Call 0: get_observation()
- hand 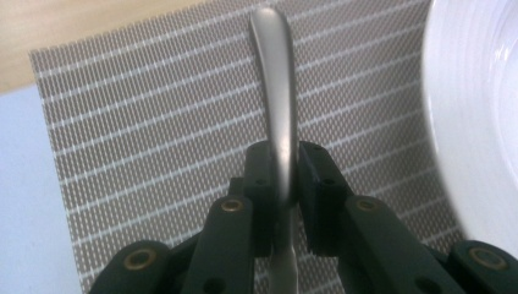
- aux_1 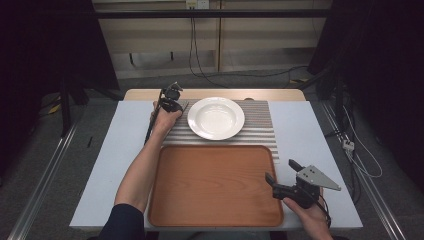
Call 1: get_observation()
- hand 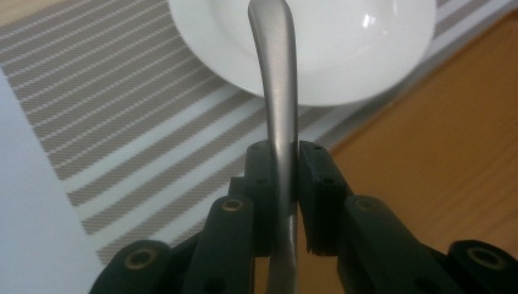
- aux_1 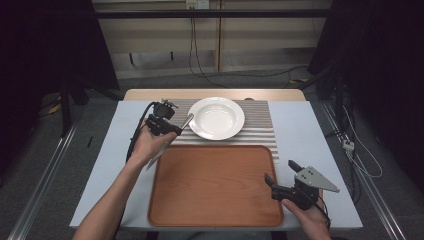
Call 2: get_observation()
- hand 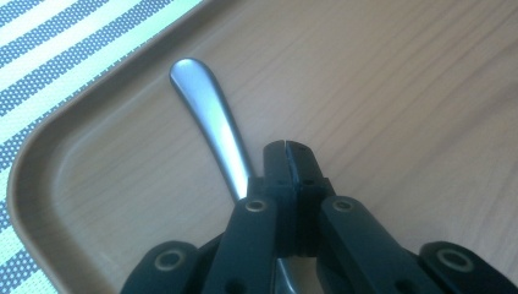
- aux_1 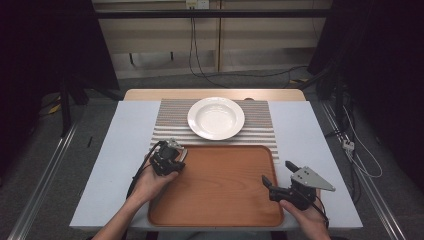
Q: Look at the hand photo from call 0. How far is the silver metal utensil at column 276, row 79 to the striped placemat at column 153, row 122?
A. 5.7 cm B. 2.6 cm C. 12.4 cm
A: A.
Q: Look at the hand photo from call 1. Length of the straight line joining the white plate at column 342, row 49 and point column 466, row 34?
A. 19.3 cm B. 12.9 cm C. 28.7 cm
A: B.
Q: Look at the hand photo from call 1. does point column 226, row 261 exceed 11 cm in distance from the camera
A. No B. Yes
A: A.
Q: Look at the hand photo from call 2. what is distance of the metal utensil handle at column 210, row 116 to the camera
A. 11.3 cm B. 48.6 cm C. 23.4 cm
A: A.
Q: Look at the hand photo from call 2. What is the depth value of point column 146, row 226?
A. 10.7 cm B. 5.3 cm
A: A.
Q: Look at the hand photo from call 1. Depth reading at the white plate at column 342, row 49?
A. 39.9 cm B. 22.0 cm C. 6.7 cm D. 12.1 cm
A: B.
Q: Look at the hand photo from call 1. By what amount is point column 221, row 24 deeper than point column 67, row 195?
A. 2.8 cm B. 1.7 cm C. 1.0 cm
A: A.
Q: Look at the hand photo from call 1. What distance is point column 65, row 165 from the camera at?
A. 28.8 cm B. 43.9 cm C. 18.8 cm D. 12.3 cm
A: C.
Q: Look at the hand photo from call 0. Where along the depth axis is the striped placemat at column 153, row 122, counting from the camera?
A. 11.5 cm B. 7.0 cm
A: A.
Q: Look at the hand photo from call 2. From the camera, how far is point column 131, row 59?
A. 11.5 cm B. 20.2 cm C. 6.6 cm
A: A.
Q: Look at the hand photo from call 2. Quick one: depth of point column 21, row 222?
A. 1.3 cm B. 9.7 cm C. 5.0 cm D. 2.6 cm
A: B.
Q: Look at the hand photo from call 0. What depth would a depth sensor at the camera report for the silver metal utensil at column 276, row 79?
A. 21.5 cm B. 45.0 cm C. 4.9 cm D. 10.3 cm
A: D.
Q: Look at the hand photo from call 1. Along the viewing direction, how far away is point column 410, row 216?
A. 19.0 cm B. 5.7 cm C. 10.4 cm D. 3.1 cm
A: A.
